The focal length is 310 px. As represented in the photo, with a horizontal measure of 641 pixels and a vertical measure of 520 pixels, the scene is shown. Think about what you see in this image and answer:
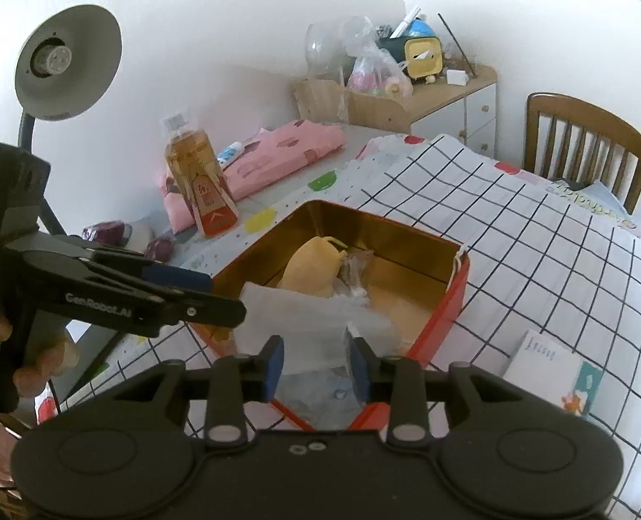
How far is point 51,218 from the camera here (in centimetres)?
35.7

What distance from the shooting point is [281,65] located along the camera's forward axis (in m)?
0.704

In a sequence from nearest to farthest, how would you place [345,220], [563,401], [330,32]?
[563,401] → [345,220] → [330,32]

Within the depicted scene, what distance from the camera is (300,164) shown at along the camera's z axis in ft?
1.734

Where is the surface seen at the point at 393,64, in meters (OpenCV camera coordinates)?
(0.176, -0.476, 0.637)

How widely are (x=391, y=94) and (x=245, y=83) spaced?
1.160 ft

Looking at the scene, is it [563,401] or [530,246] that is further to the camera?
[530,246]

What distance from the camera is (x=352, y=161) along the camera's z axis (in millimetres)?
513

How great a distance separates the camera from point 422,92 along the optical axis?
0.703 meters

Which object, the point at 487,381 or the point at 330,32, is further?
the point at 330,32

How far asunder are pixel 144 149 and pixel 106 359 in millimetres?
472

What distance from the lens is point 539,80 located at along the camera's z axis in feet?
2.315

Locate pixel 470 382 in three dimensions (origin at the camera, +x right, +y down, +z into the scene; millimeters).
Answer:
(41, 33, 73)

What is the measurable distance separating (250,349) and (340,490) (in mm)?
190

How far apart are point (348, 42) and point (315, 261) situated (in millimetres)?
616

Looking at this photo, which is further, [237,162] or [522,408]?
[237,162]

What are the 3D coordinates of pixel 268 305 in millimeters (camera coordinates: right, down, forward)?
(-40, 35, 238)

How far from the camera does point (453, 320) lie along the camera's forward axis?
0.823 feet

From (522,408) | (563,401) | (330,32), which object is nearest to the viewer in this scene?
(522,408)

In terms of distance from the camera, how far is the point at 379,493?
0.131 feet

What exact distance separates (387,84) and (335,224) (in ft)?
1.691

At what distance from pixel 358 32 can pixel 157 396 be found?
2.750 feet

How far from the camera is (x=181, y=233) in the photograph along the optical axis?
47.7 cm
